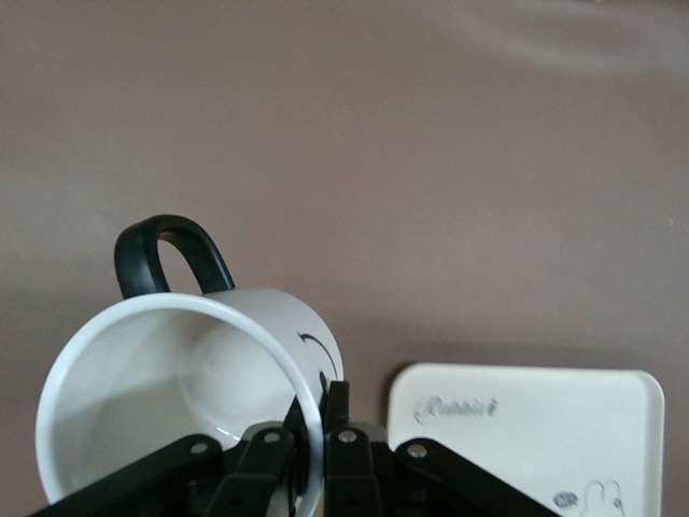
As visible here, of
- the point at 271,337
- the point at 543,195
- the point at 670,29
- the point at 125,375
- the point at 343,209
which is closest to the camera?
the point at 271,337

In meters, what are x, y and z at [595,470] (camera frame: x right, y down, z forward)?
(0.263, 0.220, 0.438)

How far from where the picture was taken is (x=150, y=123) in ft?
1.244

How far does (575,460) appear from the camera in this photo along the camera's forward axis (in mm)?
435

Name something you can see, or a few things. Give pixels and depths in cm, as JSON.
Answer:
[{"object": "cup", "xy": [184, 378], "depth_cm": 19.5}]

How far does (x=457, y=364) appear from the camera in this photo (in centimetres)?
41.9

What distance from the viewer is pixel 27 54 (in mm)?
364

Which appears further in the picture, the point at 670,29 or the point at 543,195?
the point at 670,29

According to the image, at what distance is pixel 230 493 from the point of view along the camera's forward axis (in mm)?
88

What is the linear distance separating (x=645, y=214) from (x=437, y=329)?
273 mm

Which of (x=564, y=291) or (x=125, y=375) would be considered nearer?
(x=125, y=375)

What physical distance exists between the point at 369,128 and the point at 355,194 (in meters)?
0.067

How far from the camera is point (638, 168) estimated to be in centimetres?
46.1

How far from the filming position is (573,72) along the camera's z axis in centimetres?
45.0

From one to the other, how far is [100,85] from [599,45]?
513 mm

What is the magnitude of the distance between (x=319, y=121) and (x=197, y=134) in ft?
0.377

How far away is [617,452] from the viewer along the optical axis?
443mm

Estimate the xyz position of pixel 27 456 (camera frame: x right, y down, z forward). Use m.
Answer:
(-0.275, 0.166, 0.356)
